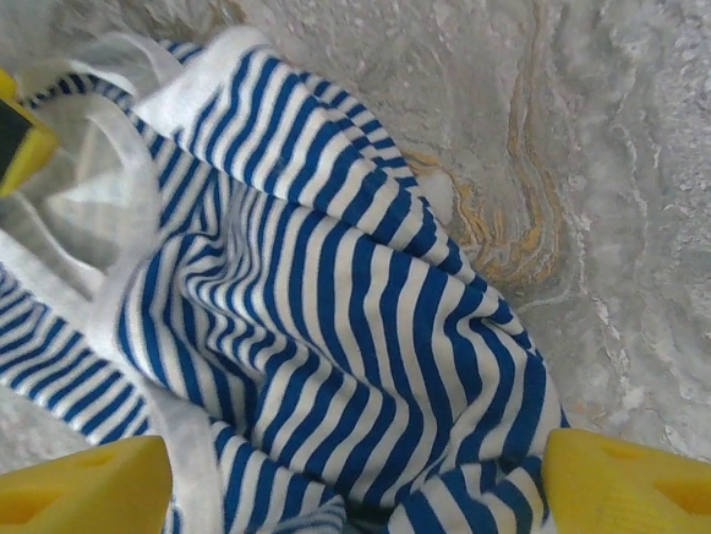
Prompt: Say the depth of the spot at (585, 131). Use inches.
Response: The spot at (585, 131) sits about 7.1 inches away.

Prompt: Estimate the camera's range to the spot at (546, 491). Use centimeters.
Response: Close to 9.4 centimeters.

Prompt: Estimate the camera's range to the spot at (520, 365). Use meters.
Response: It's about 0.107 meters away.

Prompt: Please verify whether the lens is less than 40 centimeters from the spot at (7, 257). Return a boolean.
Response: True

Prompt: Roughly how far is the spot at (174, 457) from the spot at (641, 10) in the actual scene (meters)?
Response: Estimated: 0.222 meters.

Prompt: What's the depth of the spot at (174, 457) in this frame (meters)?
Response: The spot at (174, 457) sits about 0.136 meters away.

